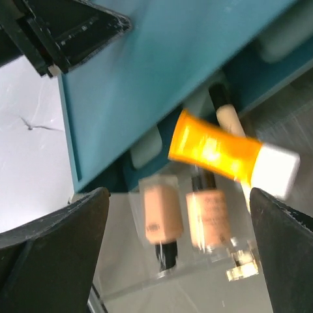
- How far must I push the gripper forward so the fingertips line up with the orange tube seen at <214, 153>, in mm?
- 65 mm along the approach axis.
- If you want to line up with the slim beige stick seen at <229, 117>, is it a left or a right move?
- Pretty sure it's right.
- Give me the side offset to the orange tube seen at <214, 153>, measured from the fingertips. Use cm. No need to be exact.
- Just about 3 cm to the right.
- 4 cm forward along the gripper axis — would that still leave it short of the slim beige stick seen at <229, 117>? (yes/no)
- Yes.
